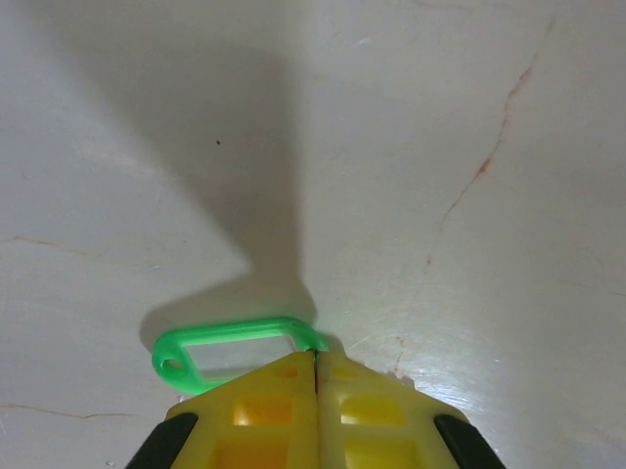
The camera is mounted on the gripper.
Which of pixel (171, 64) and the bright green key tag at (230, 344) is at the front, depth-wise?
Pixel (171, 64)
Which of pixel (513, 399) and pixel (422, 404) is at the front, depth-wise?
Pixel (422, 404)
Which of pixel (101, 367) and pixel (483, 275) is at the front, depth-wise?
Pixel (483, 275)
Which of pixel (272, 293) and pixel (597, 145) is at the front, depth-wise?
Pixel (597, 145)
